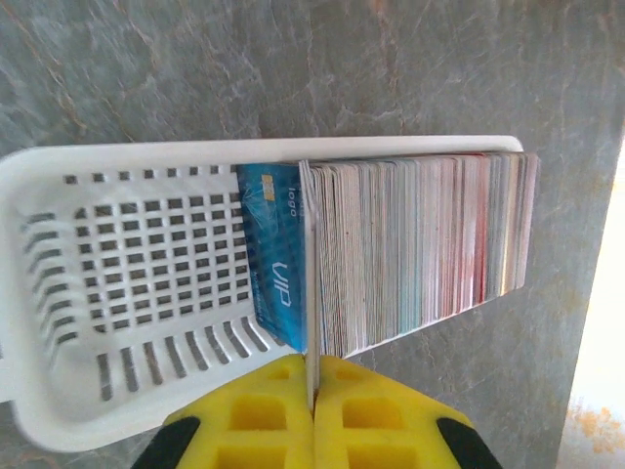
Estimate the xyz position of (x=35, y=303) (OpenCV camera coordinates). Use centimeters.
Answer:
(-9.2, 2.4, 12.4)

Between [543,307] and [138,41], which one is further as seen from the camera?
[543,307]

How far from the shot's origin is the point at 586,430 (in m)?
0.465

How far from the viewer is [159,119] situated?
0.535 feet

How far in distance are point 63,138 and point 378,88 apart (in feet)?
0.524

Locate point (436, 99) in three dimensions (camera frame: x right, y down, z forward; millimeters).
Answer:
(77, -86, 246)

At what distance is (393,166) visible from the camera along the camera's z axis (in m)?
0.164

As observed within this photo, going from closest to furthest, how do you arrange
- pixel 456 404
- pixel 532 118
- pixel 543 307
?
pixel 532 118, pixel 456 404, pixel 543 307

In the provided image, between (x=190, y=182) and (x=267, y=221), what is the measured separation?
3.9 cm

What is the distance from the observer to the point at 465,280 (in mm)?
207

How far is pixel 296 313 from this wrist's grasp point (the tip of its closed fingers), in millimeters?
76

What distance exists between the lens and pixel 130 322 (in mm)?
171

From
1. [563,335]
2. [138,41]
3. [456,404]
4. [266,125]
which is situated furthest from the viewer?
[563,335]

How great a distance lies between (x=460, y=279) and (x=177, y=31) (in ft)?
0.593

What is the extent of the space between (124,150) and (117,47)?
0.188ft

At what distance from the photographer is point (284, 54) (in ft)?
0.611

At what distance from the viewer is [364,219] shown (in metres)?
0.160

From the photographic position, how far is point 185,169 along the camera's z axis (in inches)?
6.73

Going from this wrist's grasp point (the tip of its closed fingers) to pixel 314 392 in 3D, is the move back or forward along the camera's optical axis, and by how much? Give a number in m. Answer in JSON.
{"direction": "back", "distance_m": 0.021}

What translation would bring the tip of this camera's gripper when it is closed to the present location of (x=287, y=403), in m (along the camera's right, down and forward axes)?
(-0.006, -0.004, -0.024)

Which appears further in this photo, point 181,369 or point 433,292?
point 433,292

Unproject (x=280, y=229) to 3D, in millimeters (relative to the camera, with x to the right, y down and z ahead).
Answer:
(-15, -1, 163)

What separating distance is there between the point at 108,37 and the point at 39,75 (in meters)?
0.029

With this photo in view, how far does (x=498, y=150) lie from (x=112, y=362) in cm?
22.8

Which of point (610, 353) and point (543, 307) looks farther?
point (610, 353)

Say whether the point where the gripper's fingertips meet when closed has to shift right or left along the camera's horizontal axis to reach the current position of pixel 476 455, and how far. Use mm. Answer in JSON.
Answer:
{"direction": "right", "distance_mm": 23}

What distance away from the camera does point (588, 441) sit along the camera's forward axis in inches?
18.28
